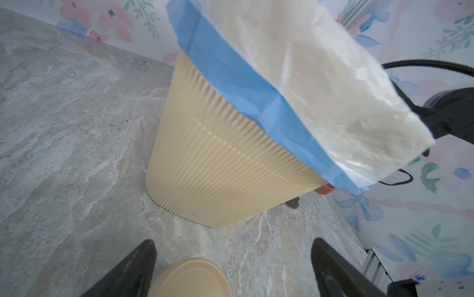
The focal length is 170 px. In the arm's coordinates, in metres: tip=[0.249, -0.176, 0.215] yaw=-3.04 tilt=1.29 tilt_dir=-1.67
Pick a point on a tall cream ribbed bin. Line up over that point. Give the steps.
Tall cream ribbed bin: at (221, 173)
Where the gripper would land: (179, 272)
Offset right in the image ≈ 0.013 m
Offset up in the image ≈ 0.080 m
Image right, in the arm's axes = (cos(yaw), sin(yaw)) = (cos(-3.04), sin(-3.04)) = (-0.995, -0.101)
Image up, in the arm's axes = (-sin(yaw), cos(yaw)) = (0.101, -0.995)
Move = offset right * image right + offset up * image up = 0.013 * (-0.995, -0.101) + 0.080 * (0.101, -0.995) = (-0.005, -0.081) m
Goal = tip + move = (0.249, -0.176) + (-0.005, -0.081) = (0.244, -0.257) m
Length of the move = sqrt((-0.005)^2 + (-0.081)^2) = 0.081 m
Lined up before the move (within 0.02 m)? 0.081 >= 0.02, so no
